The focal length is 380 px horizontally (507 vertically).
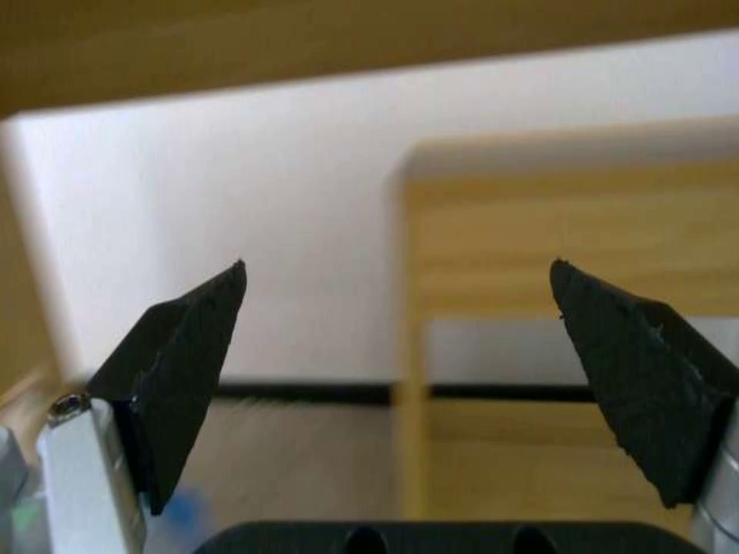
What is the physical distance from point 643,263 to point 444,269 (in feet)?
0.489

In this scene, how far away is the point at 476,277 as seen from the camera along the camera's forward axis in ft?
0.990

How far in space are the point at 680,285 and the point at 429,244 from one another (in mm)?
191

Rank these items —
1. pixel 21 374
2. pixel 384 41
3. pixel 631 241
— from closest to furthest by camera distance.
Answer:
pixel 631 241 → pixel 384 41 → pixel 21 374

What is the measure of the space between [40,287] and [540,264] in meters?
0.843

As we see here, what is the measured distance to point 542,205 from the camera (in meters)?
0.284

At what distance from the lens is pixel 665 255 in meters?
0.276

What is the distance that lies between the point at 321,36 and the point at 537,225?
0.336 m

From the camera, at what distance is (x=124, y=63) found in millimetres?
517

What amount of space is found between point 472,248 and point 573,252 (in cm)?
7.7

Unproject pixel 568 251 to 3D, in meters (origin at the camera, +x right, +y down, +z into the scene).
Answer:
(0.152, -0.014, 0.287)

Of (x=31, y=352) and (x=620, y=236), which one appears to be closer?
(x=620, y=236)

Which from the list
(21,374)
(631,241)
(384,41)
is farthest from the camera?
(21,374)

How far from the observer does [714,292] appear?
27.7 cm

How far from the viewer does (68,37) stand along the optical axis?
0.517 metres

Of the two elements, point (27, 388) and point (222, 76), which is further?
point (27, 388)

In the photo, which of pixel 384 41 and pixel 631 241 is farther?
pixel 384 41

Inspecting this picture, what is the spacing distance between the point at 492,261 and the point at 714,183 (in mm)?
158

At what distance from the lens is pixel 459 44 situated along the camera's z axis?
0.454m

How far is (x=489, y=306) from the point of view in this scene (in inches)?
12.02

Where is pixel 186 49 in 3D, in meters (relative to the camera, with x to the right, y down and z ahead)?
(-0.252, -0.231, 0.499)

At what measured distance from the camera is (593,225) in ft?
0.918

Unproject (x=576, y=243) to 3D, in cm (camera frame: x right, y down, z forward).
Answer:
(15.7, -1.8, 28.4)
